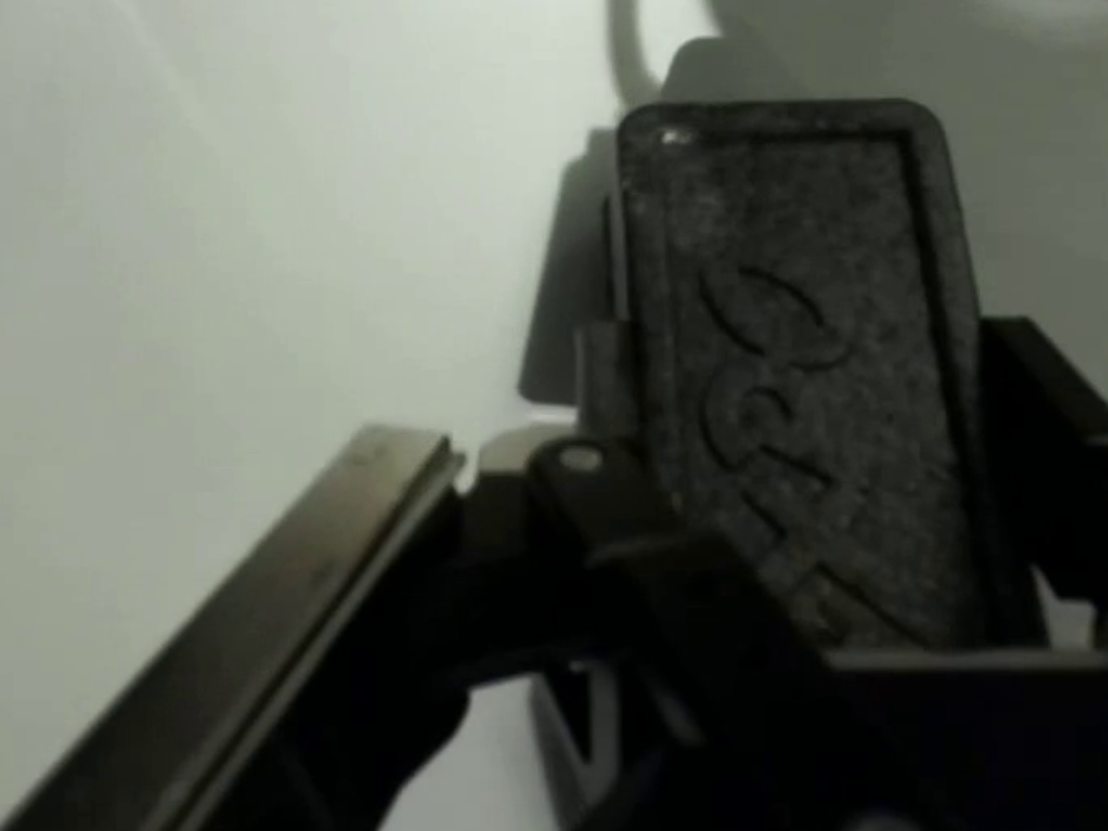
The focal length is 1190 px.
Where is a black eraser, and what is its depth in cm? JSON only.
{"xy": [804, 208], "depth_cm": 16.1}
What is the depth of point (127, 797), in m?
0.080
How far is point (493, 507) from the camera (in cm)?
12.3
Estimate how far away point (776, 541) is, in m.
0.141
